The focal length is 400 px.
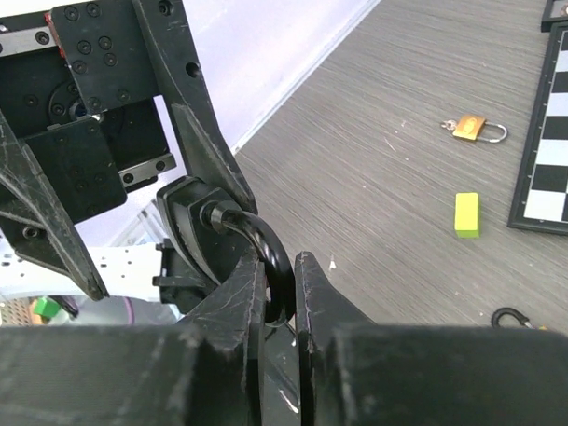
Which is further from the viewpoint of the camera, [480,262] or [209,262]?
[480,262]

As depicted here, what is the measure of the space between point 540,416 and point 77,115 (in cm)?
23.2

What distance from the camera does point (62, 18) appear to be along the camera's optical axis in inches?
7.29

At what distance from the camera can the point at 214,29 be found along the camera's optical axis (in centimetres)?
70.4

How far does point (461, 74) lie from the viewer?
1.983 ft

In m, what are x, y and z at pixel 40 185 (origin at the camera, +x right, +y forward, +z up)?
(-0.096, 0.159, 0.011)

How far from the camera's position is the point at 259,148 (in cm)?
74.5

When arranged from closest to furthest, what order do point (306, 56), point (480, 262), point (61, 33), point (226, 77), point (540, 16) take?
point (61, 33) < point (480, 262) < point (540, 16) < point (226, 77) < point (306, 56)

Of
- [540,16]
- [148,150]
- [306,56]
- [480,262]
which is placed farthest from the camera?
[306,56]

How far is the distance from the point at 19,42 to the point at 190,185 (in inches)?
3.92

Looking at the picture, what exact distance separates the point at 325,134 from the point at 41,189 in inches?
22.09

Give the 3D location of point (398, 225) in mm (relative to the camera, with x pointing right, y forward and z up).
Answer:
(155, 542, -16)

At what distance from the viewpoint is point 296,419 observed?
0.48 metres

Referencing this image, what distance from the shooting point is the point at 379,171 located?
595mm

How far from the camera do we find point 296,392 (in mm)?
501

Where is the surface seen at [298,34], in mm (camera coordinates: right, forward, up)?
(30, 810, 361)

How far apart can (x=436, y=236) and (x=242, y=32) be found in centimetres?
50.6

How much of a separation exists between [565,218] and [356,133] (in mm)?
320

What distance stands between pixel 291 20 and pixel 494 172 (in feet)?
1.62

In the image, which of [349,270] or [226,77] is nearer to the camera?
[349,270]

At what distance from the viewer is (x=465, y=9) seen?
658 millimetres

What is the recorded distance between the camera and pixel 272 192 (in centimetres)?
67.9

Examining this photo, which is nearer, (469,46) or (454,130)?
(454,130)
